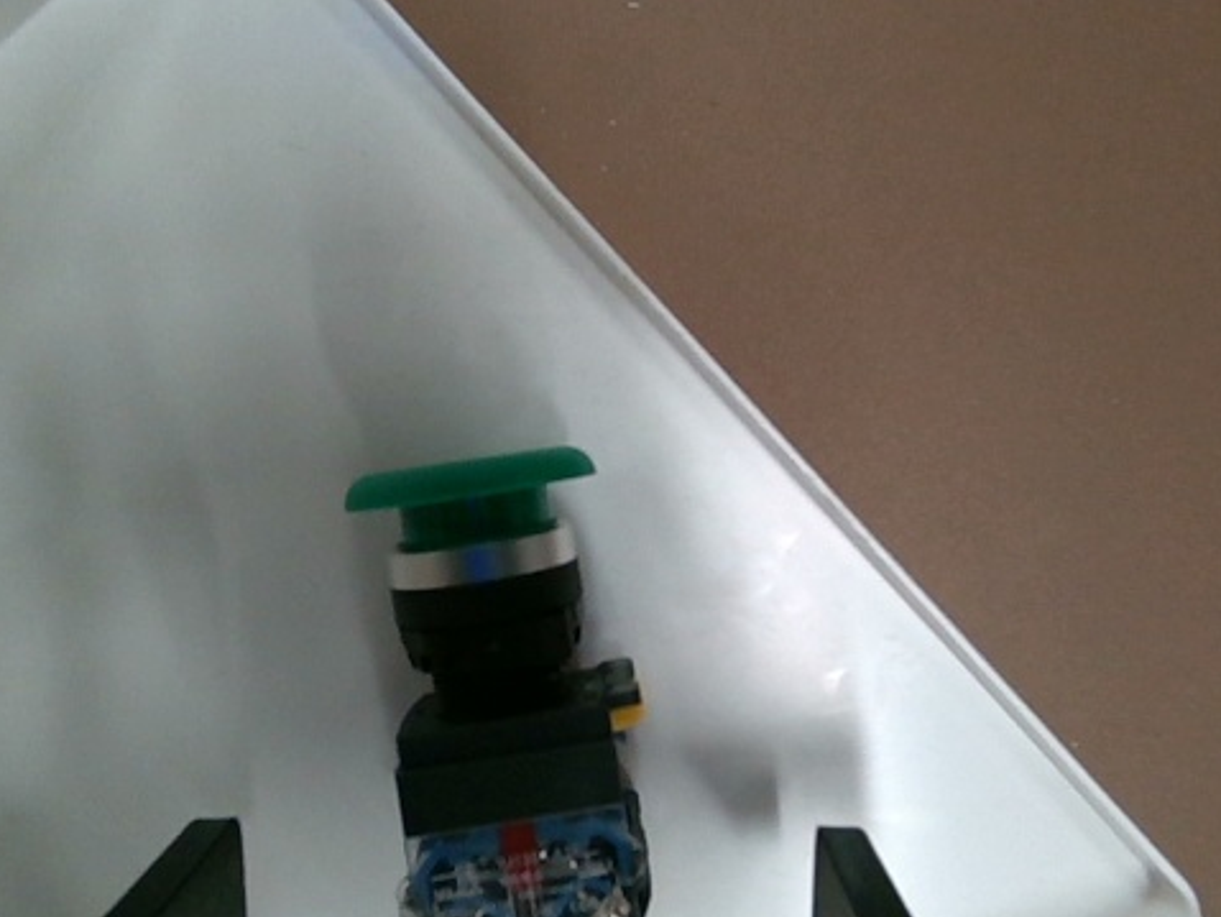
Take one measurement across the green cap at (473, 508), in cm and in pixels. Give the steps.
Real span ≈ 1.3 cm
Edge pixels: (466, 459), (478, 543)
Apparent span = √((478 − 466)² + (543 − 459)²) = 85 px
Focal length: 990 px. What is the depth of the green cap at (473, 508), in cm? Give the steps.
Depth = focal length × real span / apparent span = 990 × 1.3 / 85 = 15.1 cm
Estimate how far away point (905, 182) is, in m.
0.244
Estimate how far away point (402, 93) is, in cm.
17.3
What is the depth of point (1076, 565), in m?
0.244
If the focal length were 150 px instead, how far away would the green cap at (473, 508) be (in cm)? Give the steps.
Depth = focal length × real span / apparent span = 150 × 1.3 / 85 = 2.3 cm
